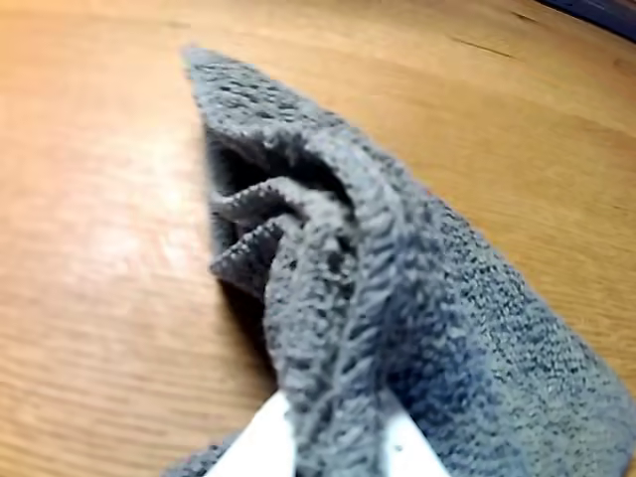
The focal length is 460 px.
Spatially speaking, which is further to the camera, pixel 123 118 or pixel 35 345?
pixel 123 118

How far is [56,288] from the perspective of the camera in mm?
142

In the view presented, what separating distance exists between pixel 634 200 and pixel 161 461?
0.974ft

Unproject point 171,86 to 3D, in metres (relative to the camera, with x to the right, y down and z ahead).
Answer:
(-0.068, -0.068, 0.208)

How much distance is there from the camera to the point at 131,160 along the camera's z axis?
179 millimetres

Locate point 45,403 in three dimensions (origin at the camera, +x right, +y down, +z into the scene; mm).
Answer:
(-87, 59, 118)

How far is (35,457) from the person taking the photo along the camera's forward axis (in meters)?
0.11

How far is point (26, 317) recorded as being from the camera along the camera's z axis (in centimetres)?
13.3

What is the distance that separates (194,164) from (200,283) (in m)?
0.06

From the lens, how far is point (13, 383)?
0.12 m

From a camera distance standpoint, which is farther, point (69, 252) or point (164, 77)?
point (164, 77)

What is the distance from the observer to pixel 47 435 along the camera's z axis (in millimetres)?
112

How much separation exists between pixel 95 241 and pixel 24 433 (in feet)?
0.26

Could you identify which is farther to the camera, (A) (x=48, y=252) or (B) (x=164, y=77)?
(B) (x=164, y=77)

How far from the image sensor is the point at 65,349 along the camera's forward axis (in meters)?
0.13

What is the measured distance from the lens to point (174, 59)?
22.1 cm

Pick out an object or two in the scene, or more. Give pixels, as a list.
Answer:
- towel (397, 329)

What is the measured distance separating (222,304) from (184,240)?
1.14 inches
